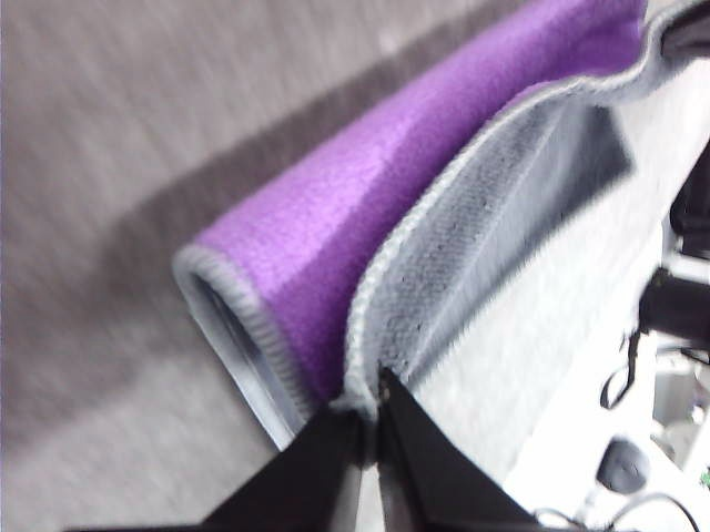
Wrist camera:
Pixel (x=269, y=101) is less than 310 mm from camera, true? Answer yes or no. Yes.
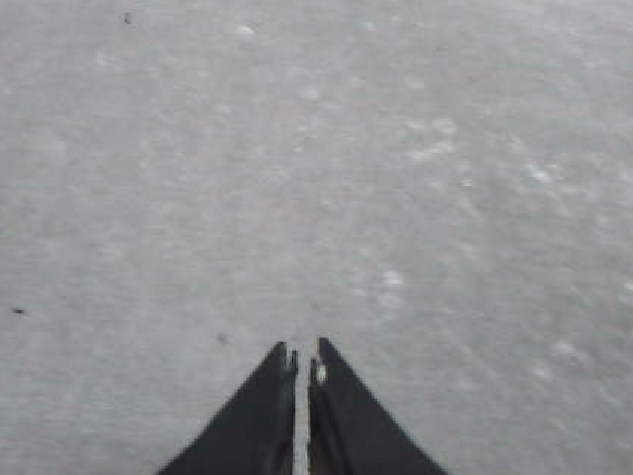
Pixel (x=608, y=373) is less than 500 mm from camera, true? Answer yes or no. Yes.
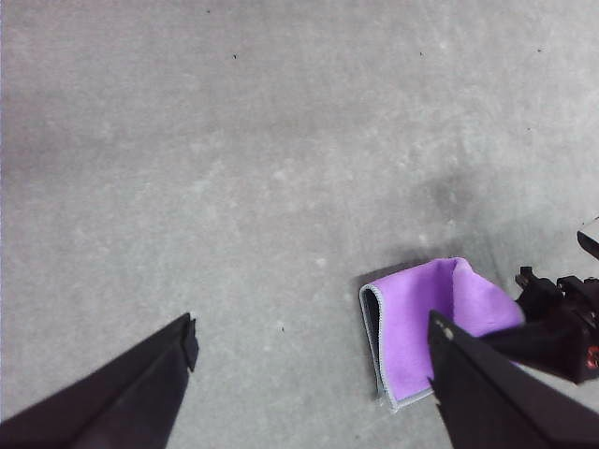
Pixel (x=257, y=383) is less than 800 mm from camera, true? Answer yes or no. Yes.
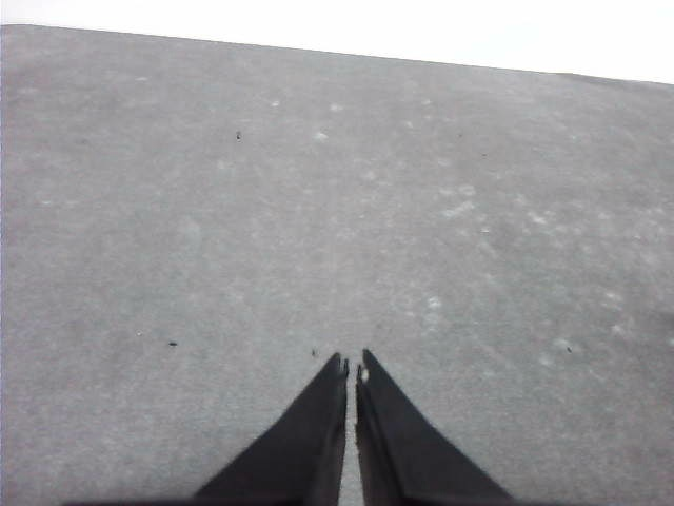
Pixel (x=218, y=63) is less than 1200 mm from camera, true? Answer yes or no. Yes.
